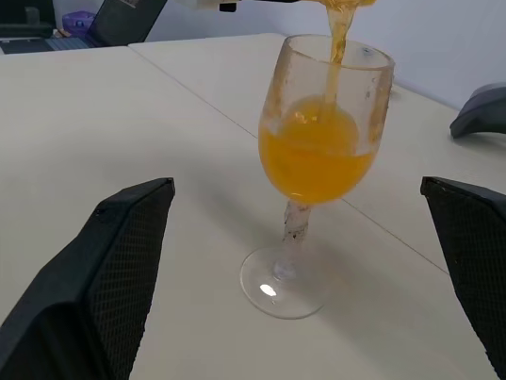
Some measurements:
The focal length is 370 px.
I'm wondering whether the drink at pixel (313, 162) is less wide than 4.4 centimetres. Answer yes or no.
No.

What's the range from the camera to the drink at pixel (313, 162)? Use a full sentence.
Looking through the camera, the drink at pixel (313, 162) is about 19.3 centimetres away.

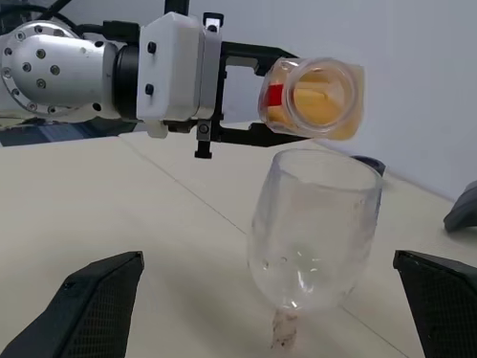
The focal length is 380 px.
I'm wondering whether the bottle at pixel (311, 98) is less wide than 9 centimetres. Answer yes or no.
Yes.

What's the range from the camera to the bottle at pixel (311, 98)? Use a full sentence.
Looking through the camera, the bottle at pixel (311, 98) is about 19.7 centimetres away.

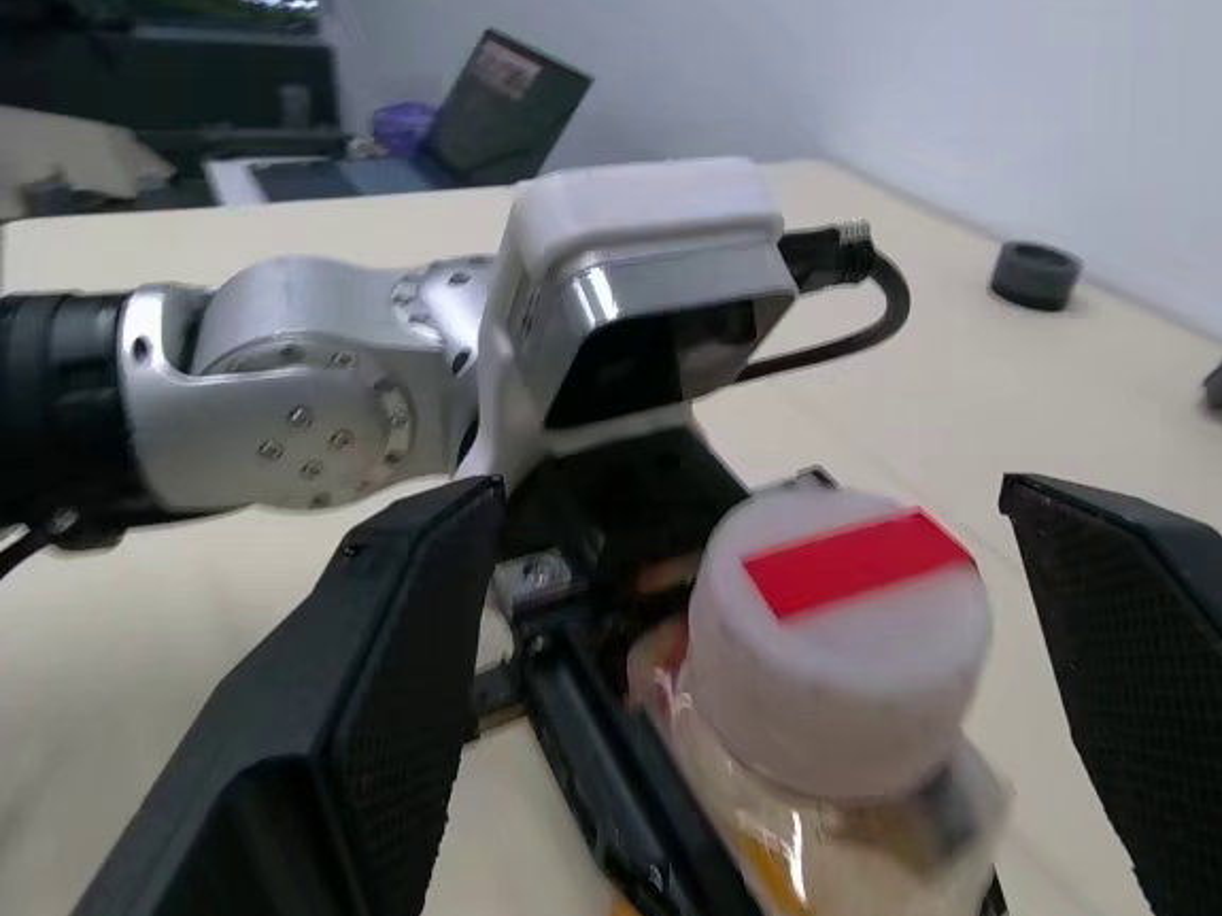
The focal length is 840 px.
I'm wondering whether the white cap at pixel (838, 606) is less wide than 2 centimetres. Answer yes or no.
No.

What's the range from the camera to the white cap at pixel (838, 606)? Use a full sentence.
Looking through the camera, the white cap at pixel (838, 606) is about 10.2 centimetres away.

